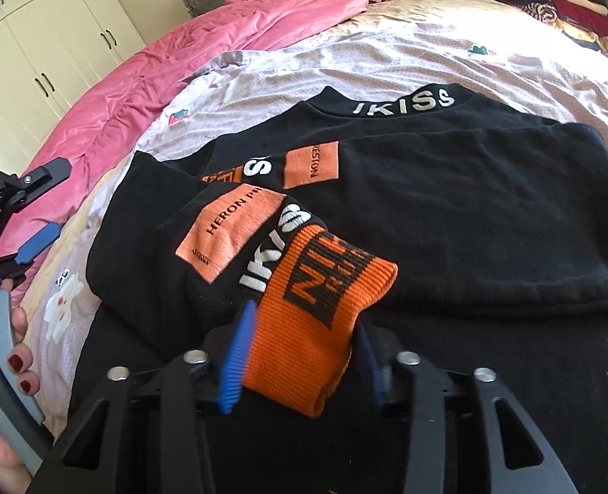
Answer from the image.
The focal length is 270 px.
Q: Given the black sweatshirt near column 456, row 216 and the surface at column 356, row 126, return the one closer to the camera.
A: The closer one is the black sweatshirt near column 456, row 216.
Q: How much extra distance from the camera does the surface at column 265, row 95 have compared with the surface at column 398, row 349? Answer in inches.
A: My estimate is 9.4 in.
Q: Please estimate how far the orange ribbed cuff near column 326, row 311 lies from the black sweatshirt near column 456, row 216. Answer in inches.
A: 3.5 in
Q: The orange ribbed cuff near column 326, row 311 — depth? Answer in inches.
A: 4.4 in from the camera.
